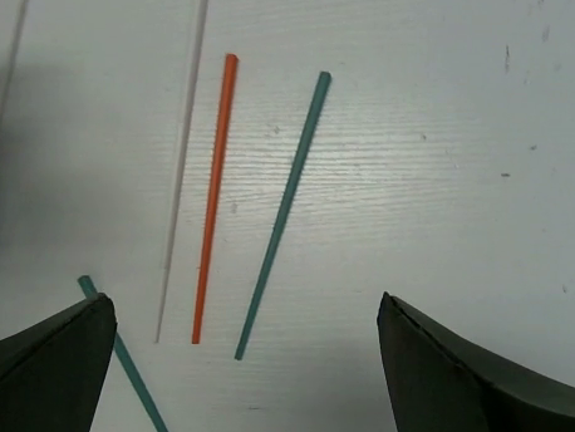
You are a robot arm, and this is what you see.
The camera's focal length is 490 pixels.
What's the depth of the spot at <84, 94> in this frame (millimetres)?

337 millimetres

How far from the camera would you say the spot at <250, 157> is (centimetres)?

31.8 centimetres

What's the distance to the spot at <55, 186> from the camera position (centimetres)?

33.6 centimetres

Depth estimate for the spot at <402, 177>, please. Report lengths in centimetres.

30.3 centimetres

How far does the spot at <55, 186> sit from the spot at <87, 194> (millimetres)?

25 millimetres

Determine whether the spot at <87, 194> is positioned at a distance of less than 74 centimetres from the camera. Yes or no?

yes

